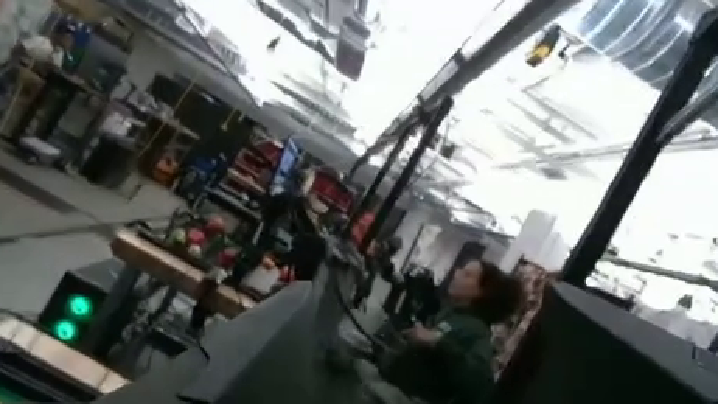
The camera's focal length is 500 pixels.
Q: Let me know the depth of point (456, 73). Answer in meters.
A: The camera is 2.928 meters from point (456, 73).
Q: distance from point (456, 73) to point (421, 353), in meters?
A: Looks like 1.634 meters.
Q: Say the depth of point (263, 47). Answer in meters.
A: It's roughly 5.007 meters from the lens.
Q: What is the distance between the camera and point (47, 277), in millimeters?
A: 3111 millimeters, roughly.
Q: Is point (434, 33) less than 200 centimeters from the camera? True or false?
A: False.
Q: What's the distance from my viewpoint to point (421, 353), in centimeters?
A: The camera is 213.7 centimeters from point (421, 353).
